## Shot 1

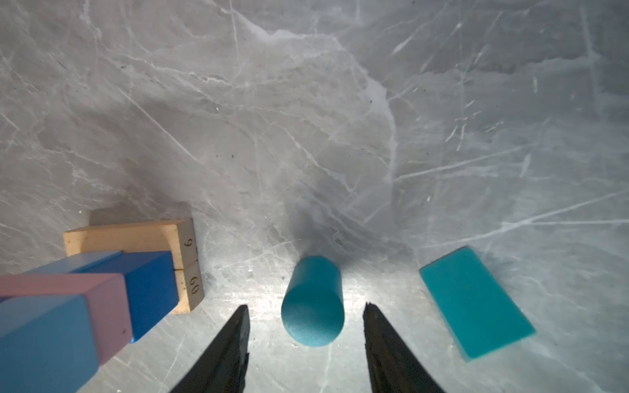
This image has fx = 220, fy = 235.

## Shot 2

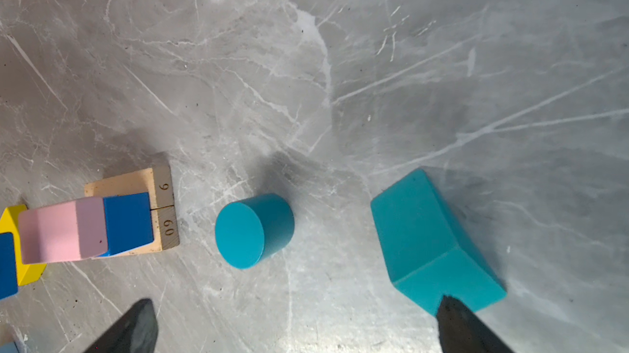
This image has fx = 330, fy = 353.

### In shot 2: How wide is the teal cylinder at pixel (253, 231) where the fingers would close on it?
That'd be about 3 cm.

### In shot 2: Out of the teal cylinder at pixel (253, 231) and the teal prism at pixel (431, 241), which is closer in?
Pretty sure it's the teal prism.

